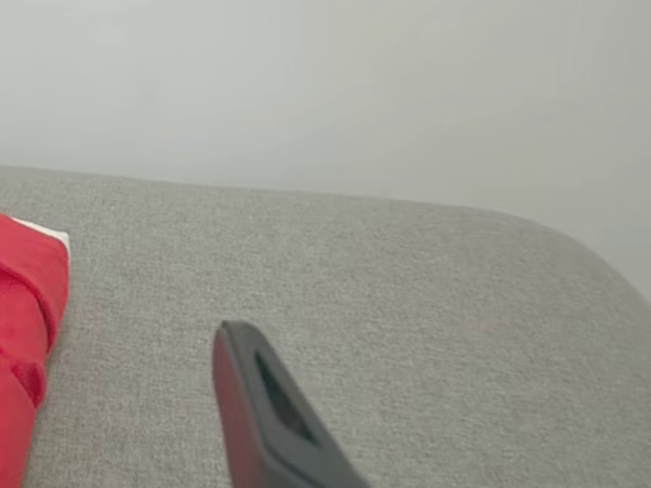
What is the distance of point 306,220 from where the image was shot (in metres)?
0.43

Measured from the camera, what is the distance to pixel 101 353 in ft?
0.94

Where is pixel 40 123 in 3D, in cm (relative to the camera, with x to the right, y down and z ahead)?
(-22.3, -9.8, 55.9)

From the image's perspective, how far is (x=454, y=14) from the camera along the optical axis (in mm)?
573

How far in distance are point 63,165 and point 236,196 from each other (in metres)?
0.22

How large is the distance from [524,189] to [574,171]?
39mm

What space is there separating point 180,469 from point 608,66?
49.1 cm

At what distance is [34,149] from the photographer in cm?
57.0

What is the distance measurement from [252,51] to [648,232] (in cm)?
38.1

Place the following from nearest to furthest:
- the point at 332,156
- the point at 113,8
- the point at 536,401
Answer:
the point at 536,401 → the point at 113,8 → the point at 332,156

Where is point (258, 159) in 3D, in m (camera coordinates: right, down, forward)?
(-0.053, -0.069, 0.613)

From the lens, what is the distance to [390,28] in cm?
57.1

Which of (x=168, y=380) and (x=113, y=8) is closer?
(x=168, y=380)

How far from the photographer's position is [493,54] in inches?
23.53

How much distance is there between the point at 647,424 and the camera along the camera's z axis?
0.36m

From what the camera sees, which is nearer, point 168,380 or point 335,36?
point 168,380

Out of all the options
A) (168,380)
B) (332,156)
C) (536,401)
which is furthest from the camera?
(332,156)

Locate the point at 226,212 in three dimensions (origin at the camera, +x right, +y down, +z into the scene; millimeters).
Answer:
(-54, -17, 414)

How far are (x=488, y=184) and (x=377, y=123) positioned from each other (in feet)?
0.37

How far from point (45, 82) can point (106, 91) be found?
0.05 metres

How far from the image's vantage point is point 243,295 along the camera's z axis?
0.35m

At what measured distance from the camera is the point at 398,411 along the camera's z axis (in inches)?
12.49

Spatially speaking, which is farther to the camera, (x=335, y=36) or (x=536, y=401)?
(x=335, y=36)
